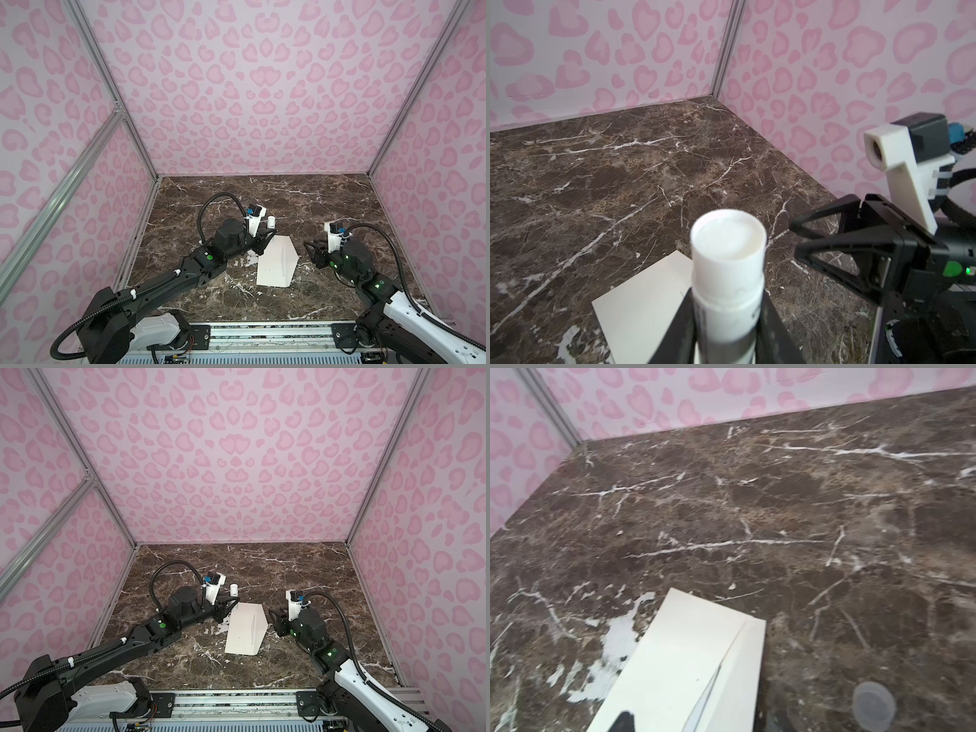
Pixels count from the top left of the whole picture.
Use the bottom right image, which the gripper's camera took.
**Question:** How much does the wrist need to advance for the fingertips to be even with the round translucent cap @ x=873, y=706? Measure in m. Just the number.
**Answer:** 0.076

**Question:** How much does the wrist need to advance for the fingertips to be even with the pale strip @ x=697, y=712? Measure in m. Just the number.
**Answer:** 0.104

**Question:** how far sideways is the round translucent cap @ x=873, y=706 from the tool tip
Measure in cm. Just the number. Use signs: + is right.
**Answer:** 13.3

